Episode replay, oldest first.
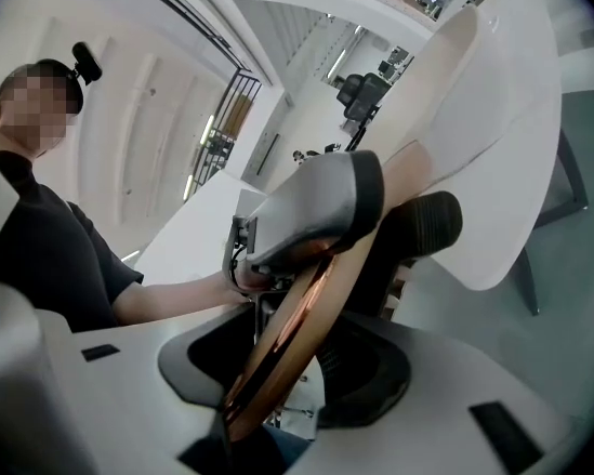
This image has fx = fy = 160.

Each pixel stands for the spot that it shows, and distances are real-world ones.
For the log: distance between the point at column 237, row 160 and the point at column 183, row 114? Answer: 12.4 ft.
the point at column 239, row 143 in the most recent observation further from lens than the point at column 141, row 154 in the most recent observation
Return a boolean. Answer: False
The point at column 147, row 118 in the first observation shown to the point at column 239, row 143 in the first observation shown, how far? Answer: 11.6 ft.
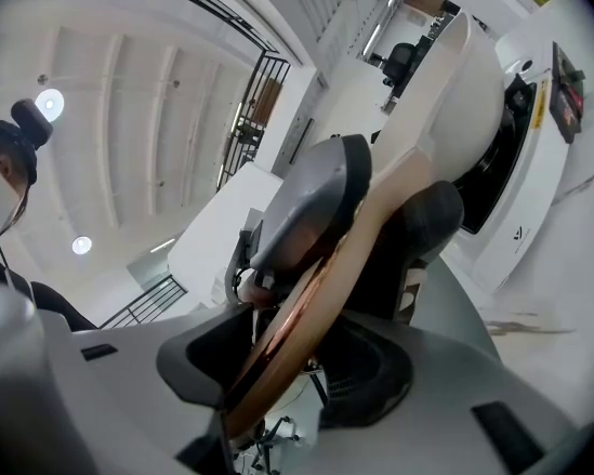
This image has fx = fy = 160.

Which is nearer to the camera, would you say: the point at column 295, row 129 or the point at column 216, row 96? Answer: The point at column 295, row 129.
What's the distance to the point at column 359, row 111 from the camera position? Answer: 9.9 ft.
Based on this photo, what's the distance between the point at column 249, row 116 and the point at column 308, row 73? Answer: 5.1 ft.
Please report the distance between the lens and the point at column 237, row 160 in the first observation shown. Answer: 10.3 ft.
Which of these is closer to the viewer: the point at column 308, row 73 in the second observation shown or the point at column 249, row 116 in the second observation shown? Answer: The point at column 308, row 73 in the second observation shown.
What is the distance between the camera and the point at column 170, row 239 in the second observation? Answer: 19.1 ft.
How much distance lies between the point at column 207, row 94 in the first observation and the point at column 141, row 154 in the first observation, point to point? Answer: 10.5 ft.
